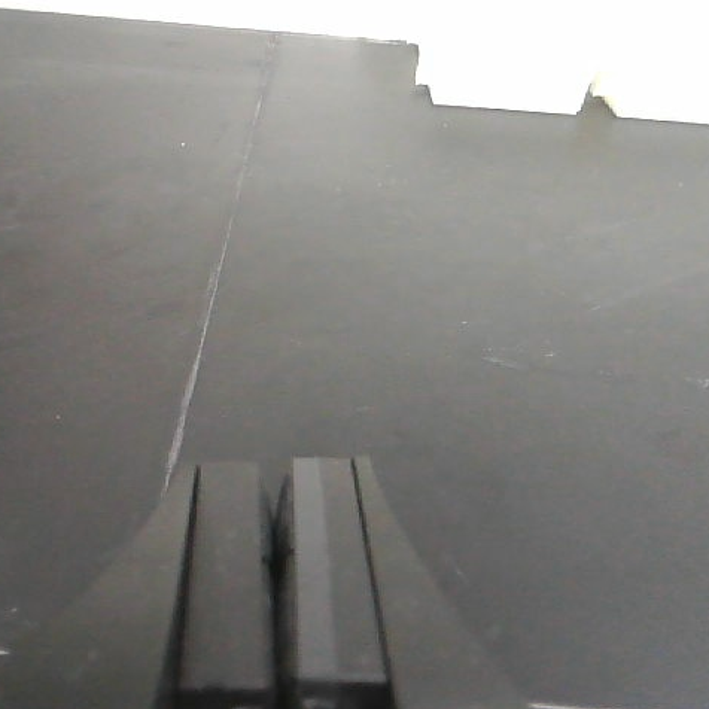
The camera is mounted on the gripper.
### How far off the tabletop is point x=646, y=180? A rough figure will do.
0.00 m

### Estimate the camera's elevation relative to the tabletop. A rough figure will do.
0.22 m

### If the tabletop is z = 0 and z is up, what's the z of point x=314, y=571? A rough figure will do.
0.15 m

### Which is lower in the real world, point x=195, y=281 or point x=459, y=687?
point x=195, y=281

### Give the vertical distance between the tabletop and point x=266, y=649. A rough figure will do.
0.15 m

